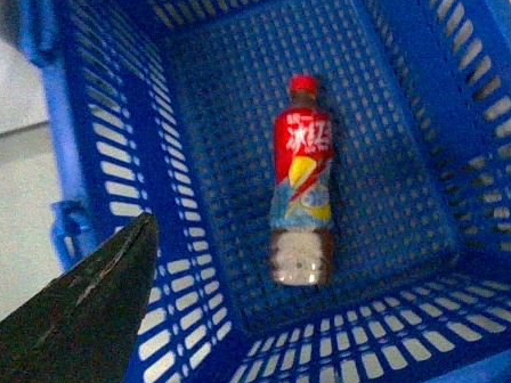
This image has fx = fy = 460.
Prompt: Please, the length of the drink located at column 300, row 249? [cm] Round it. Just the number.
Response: 23

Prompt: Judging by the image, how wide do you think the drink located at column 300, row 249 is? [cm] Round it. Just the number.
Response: 5

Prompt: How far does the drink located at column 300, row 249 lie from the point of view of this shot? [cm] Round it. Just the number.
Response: 45

